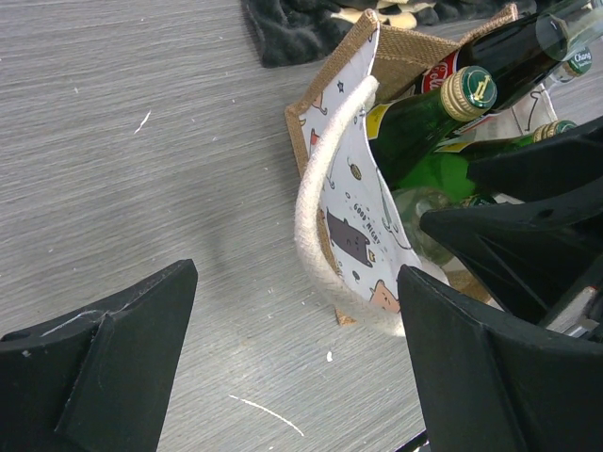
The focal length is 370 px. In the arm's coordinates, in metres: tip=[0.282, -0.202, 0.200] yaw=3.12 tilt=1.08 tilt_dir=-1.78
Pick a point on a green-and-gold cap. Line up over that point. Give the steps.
Green-and-gold cap: pixel (467, 93)
Spot straight below the gripper: (296, 269)
Error right in the image ≈ 0.095 m
Error up in the image ≈ 0.096 m
Image right, in the arm's axes = (cos(yaw), sin(yaw)) = (cos(3.12), sin(3.12)) = (-1.000, 0.022)
Image up, in the arm's axes = (-sin(yaw), cos(yaw)) = (-0.022, -1.000)
Move = error right · image right + error up · image up = 0.095 · (-1.000, 0.022) + 0.096 · (-0.022, -1.000) = (-0.097, -0.094) m
Goal = tip + move = (0.282, -0.202) + (-0.097, -0.094) = (0.185, -0.296) m
Distance to move = √((-0.097)² + (-0.094)²) = 0.135 m
Lined up already (within 0.02 m)? 0.135 ≥ 0.02, so no
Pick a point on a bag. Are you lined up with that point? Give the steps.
Bag: pixel (352, 261)
Spot straight below the gripper: (296, 269)
Error right in the image ≈ 0.100 m
Error up in the image ≈ 0.017 m
Image right, in the arm's axes = (cos(yaw), sin(yaw)) = (cos(3.12), sin(3.12)) = (-1.000, 0.022)
Image up, in the arm's axes = (-sin(yaw), cos(yaw)) = (-0.022, -1.000)
Move = error right · image right + error up · image up = 0.100 · (-1.000, 0.022) + 0.017 · (-0.022, -1.000) = (-0.100, -0.015) m
Goal = tip + move = (0.282, -0.202) + (-0.100, -0.015) = (0.182, -0.217) m
Distance to move = √((-0.100)² + (-0.015)²) = 0.101 m
Lined up (within 0.02 m)? 0.101 ≥ 0.02, so no
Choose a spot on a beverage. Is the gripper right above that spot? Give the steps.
Beverage: pixel (407, 127)
Spot straight below the gripper: (296, 269)
Error right in the image ≈ 0.092 m
Error up in the image ≈ 0.097 m
Image right, in the arm's axes = (cos(yaw), sin(yaw)) = (cos(3.12), sin(3.12)) = (-1.000, 0.022)
Image up, in the arm's axes = (-sin(yaw), cos(yaw)) = (-0.022, -1.000)
Move = error right · image right + error up · image up = 0.092 · (-1.000, 0.022) + 0.097 · (-0.022, -1.000) = (-0.094, -0.095) m
Goal = tip + move = (0.282, -0.202) + (-0.094, -0.095) = (0.188, -0.297) m
Distance to move = √((-0.094)² + (-0.095)²) = 0.134 m
Lined up (within 0.02 m)? 0.134 ≥ 0.02, so no
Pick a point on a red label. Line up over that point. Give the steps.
Red label: pixel (434, 75)
Spot straight below the gripper: (296, 269)
Error right in the image ≈ 0.126 m
Error up in the image ≈ 0.148 m
Image right, in the arm's axes = (cos(yaw), sin(yaw)) = (cos(3.12), sin(3.12)) = (-1.000, 0.022)
Image up, in the arm's axes = (-sin(yaw), cos(yaw)) = (-0.022, -1.000)
Move = error right · image right + error up · image up = 0.126 · (-1.000, 0.022) + 0.148 · (-0.022, -1.000) = (-0.129, -0.145) m
Goal = tip + move = (0.282, -0.202) + (-0.129, -0.145) = (0.153, -0.347) m
Distance to move = √((-0.129)² + (-0.145)²) = 0.194 m
Lined up already (within 0.02 m)? 0.194 ≥ 0.02, so no
